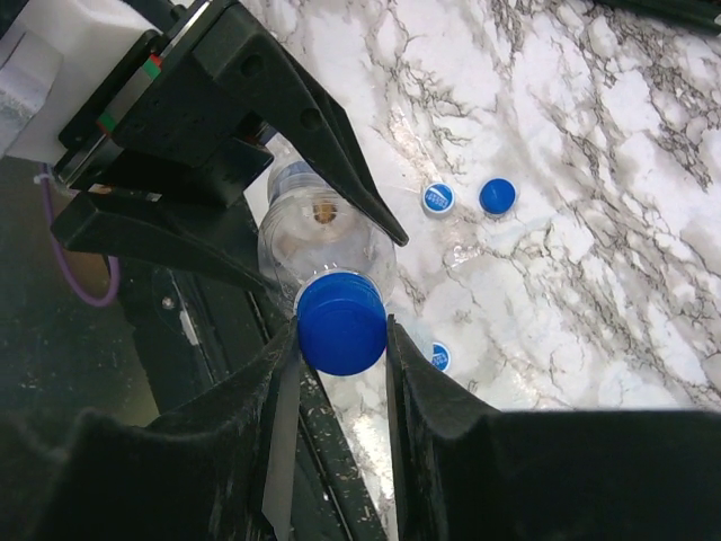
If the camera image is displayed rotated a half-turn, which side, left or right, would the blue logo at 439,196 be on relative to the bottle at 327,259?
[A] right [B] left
[B] left
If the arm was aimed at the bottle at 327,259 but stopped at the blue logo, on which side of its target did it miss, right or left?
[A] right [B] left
[A] right
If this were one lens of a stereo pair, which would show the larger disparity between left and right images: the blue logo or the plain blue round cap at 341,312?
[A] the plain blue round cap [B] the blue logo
[A] the plain blue round cap
